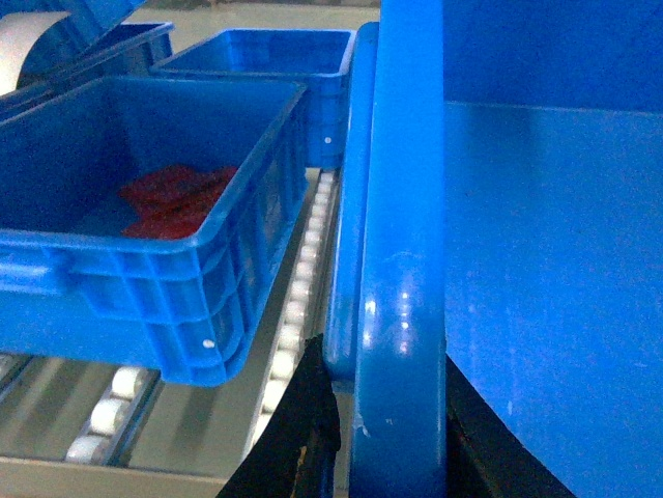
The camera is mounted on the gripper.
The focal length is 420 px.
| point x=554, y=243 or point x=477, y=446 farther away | point x=554, y=243 |
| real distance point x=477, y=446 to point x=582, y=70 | 30.9 centimetres |
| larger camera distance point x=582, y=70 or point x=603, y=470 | point x=582, y=70 |
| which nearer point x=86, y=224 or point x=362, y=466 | point x=362, y=466 |
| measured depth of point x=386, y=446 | 6.5 centimetres |
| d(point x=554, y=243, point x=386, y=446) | 22.8 centimetres |
